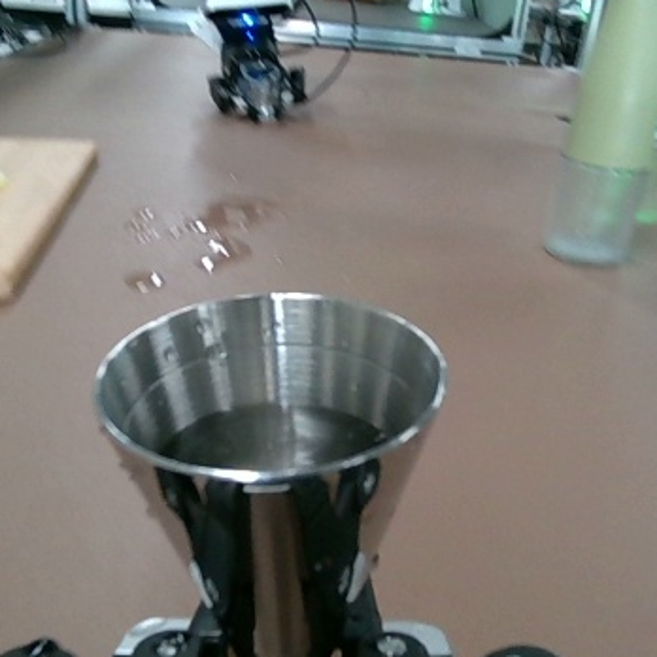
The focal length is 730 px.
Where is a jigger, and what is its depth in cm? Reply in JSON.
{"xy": [269, 420], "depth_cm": 12.0}
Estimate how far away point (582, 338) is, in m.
0.502
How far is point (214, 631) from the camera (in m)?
0.125
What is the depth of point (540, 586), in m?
0.298
